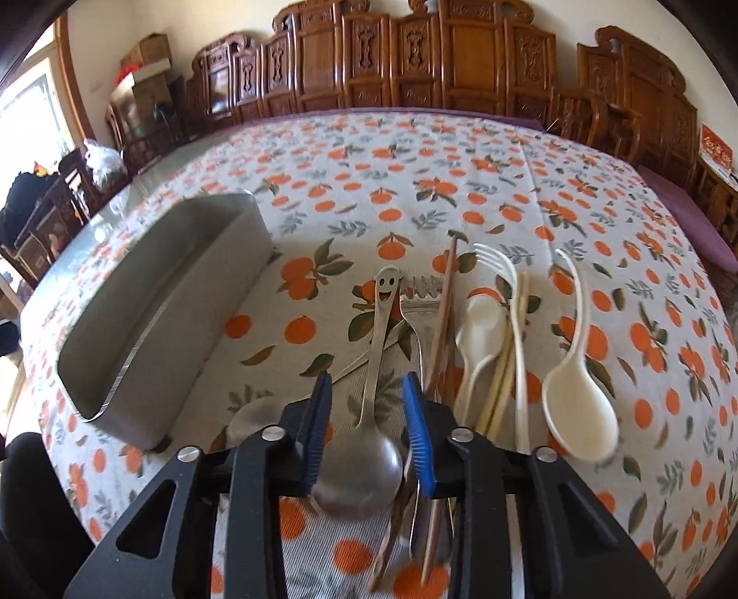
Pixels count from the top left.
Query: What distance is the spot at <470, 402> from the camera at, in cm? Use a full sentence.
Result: As far as I can tell, the spot at <470, 402> is 13 centimetres from the camera.
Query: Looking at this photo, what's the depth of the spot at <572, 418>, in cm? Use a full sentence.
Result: The spot at <572, 418> has a depth from the camera of 12 centimetres.
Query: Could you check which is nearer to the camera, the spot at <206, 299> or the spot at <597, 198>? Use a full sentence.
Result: In the depth comparison of the spot at <206, 299> and the spot at <597, 198>, the closer one is the spot at <206, 299>.
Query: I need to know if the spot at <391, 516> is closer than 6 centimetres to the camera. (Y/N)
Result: N
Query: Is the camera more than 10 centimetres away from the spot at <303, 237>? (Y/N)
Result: Y
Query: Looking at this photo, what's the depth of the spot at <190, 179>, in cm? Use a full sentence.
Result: From the lens, the spot at <190, 179> is about 43 centimetres away.
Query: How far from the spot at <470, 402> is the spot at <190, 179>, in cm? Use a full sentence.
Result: The direct distance between the spot at <190, 179> and the spot at <470, 402> works out to 57 centimetres.
